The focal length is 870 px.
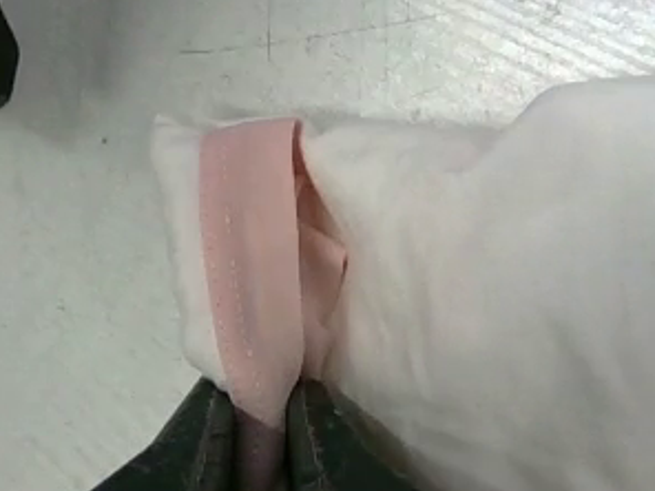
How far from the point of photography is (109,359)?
0.172 meters

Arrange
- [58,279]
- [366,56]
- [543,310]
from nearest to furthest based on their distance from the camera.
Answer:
1. [543,310]
2. [366,56]
3. [58,279]

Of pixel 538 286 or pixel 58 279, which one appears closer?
pixel 538 286

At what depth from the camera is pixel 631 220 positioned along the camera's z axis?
0.414ft

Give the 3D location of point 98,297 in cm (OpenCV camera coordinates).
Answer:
(-4.6, 1.0, 17.3)

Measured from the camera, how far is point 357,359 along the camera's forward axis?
0.469 ft

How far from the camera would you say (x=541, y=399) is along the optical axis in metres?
0.129

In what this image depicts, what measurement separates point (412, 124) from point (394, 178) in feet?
0.038

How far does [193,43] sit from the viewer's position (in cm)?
16.5

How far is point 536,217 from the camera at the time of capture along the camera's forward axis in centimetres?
13.1

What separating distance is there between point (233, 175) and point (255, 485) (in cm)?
4.9

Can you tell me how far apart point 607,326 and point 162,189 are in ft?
0.257

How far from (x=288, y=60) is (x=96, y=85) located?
0.043 m

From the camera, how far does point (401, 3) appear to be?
0.486 ft

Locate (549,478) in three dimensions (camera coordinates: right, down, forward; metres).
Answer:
(0.033, 0.034, 0.130)

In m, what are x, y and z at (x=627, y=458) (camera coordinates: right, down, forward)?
(0.042, 0.030, 0.125)

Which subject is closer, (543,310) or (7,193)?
(543,310)

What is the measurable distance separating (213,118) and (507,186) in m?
0.058

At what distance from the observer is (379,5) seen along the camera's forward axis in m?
0.150

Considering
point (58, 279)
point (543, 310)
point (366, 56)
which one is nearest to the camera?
point (543, 310)

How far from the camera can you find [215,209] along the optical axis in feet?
0.457

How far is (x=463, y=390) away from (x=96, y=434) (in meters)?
0.080
